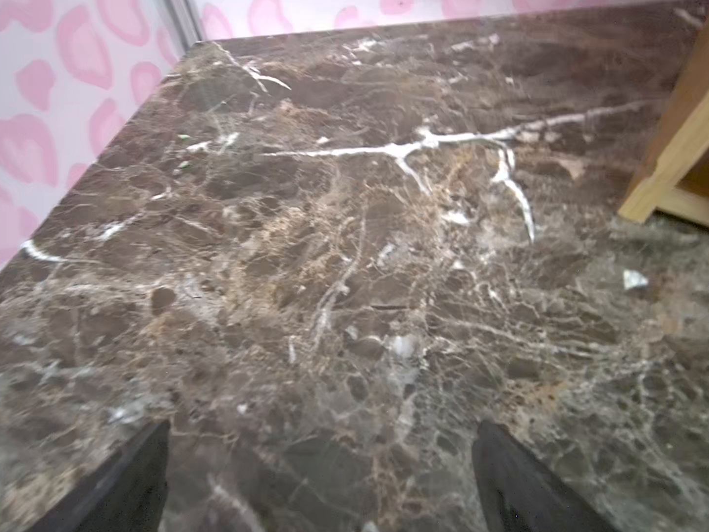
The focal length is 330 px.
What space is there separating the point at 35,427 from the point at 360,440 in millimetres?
155

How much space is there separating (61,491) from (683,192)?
0.30m

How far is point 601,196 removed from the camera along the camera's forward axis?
0.649ft

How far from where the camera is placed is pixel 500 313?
0.539 ft

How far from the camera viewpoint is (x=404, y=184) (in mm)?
216

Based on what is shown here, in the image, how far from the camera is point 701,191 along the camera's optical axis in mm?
164

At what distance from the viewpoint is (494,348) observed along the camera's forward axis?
0.15 meters

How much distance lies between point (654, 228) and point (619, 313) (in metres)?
0.06

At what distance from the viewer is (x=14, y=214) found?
24.1cm

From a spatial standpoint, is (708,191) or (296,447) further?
(708,191)

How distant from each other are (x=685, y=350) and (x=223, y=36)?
1.672 ft

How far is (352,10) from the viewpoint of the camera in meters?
0.38

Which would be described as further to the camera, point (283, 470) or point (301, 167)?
point (301, 167)

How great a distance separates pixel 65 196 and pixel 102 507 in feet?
0.88

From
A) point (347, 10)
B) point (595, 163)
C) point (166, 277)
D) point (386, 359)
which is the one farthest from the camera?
point (347, 10)

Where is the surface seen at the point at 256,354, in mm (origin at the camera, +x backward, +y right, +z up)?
(-159, -49, -40)

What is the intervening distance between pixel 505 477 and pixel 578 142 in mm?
210

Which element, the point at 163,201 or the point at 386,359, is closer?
the point at 386,359

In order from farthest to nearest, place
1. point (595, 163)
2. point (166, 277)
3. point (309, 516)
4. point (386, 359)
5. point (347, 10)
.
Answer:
point (347, 10), point (595, 163), point (166, 277), point (386, 359), point (309, 516)

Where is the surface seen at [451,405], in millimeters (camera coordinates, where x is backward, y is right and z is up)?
(-143, 39, -54)

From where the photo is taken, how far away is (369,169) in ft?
0.75

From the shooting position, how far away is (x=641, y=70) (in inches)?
10.35

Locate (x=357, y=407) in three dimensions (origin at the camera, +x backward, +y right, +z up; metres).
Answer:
(-0.145, 0.000, -0.056)
